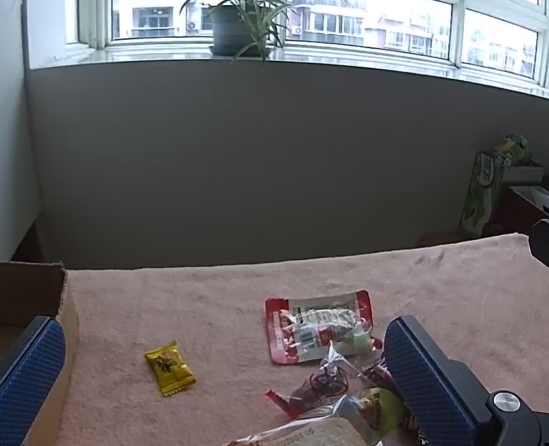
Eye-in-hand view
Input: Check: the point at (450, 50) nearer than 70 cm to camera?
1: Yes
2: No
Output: 2: No
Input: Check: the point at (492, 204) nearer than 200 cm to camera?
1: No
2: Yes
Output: 2: Yes
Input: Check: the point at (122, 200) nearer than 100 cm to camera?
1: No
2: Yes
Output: 2: Yes
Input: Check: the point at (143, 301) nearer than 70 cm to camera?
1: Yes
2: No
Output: 1: Yes
